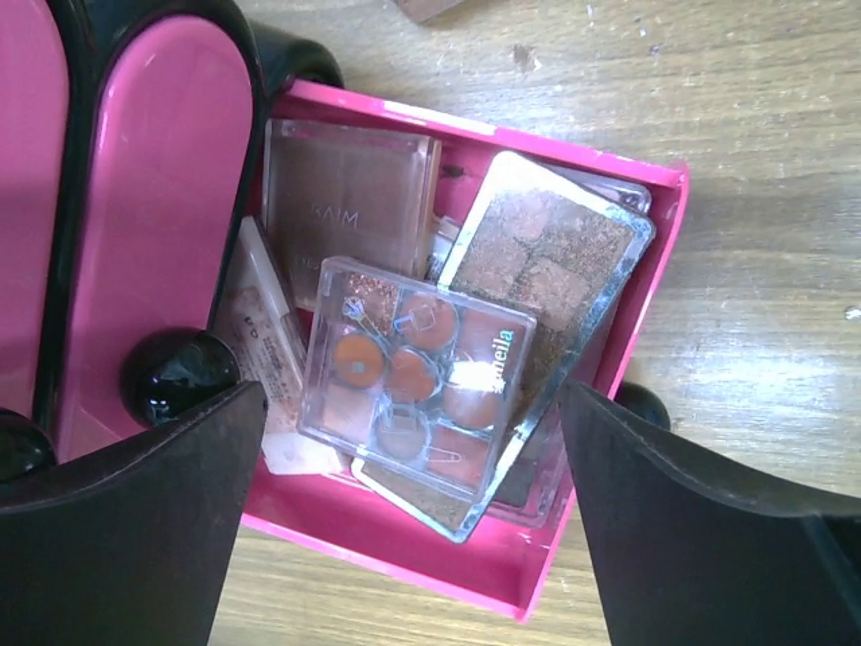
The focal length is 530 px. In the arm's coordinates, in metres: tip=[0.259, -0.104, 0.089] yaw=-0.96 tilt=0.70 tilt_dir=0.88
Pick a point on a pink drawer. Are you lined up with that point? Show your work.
Pink drawer: at (332, 517)
Going straight down, the gripper lands at: (435, 366)
Gap right in the picture ≈ -0.053 m
Gap up in the picture ≈ -0.079 m
Picture right, in the arm's axes = (cos(yaw), sin(yaw)) = (cos(-0.96), sin(-0.96)) = (0.574, -0.819)
Picture up, in the arm's axes = (-sin(yaw), cos(yaw)) = (0.819, 0.574)
Move = gap right × picture right + gap up × picture up = -0.053 × (0.574, -0.819) + (-0.079) × (0.819, 0.574) = (-0.095, -0.002) m
New position = tip + move = (0.259, -0.104) + (-0.095, -0.002) = (0.164, -0.106) m
Distance to move = √((-0.095)² + (-0.002)²) = 0.095 m
Lined up (within 0.02 m)? 0.095 ≥ 0.02, so no
